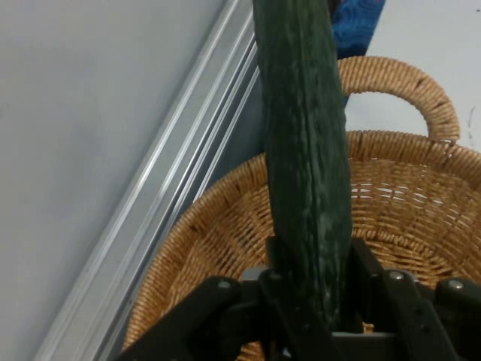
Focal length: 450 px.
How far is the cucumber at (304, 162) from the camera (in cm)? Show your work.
Real span ≈ 2.8 cm
Opposite edges: (266, 166), (348, 159)
Span in pixels = √((348 − 266)² + (166 − 159)²) = 82 px
Depth = focal length × real span ÷ span in pixels = 450 × 2.8 ÷ 82 = 15.4 cm
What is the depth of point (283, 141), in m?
0.149
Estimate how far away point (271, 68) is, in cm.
15.2
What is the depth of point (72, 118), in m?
0.370
